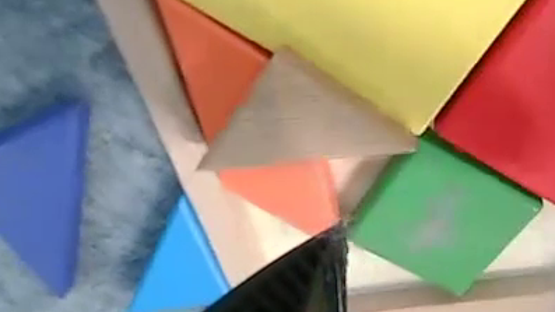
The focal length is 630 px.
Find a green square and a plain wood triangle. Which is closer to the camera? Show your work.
Green square: pixel (438, 214), depth ≈ 14.9 cm
Plain wood triangle: pixel (298, 116), depth ≈ 12.6 cm
Comparison: 12.6 < 14.9
Closer to the camera: plain wood triangle
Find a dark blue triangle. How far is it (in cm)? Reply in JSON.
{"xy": [21, 179], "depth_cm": 15.6}
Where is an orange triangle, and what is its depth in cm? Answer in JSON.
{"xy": [295, 190], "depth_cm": 15.1}
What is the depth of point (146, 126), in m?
0.156
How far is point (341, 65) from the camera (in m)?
0.132
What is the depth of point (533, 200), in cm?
14.6
